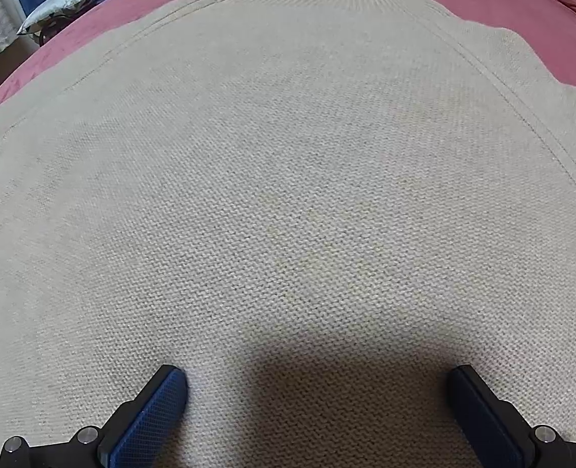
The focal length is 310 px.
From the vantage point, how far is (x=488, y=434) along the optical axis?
5.9cm

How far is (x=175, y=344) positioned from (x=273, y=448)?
4.9 centimetres

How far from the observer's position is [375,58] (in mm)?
165

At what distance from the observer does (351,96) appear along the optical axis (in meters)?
0.147

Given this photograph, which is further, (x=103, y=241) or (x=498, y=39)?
(x=498, y=39)

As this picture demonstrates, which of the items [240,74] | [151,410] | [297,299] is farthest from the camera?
[240,74]

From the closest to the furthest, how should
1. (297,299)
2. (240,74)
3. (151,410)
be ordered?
(151,410)
(297,299)
(240,74)

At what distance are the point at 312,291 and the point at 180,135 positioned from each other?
0.103m

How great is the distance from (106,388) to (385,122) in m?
0.166

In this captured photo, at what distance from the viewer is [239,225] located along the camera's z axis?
11.8cm

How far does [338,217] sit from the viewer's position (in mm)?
115

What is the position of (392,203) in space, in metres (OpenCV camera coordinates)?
(0.040, -0.013, 0.116)

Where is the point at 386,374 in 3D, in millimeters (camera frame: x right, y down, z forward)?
(31, 44, 88)

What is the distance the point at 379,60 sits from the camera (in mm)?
164

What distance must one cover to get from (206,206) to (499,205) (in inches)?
4.86

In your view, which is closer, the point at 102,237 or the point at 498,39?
the point at 102,237

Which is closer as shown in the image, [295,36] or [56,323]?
[56,323]

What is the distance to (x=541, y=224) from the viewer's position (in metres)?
0.106

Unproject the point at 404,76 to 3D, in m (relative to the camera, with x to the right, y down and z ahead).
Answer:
(0.064, -0.094, 0.155)

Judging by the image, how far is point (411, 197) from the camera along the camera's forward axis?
0.116 meters

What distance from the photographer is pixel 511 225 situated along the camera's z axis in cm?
10.7

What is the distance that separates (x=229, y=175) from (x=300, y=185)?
0.031m

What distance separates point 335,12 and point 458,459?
0.948 ft
